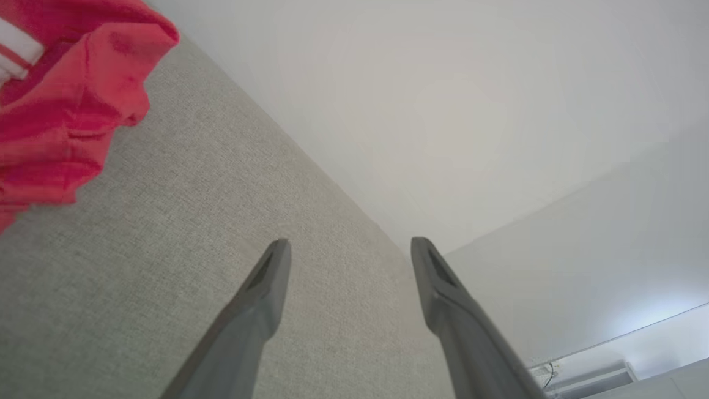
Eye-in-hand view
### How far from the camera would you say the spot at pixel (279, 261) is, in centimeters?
The camera is 8.9 centimeters from the spot at pixel (279, 261).

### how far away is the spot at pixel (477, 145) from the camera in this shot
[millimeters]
It's 626 millimeters away.

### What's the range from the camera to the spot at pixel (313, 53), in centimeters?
It's roughly 51.2 centimeters from the lens.

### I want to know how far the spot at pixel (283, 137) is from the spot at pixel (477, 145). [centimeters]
Roughly 42.7 centimeters.

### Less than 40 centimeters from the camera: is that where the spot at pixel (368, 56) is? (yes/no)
No

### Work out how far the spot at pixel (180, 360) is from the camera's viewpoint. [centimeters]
Maybe 15.8 centimeters.

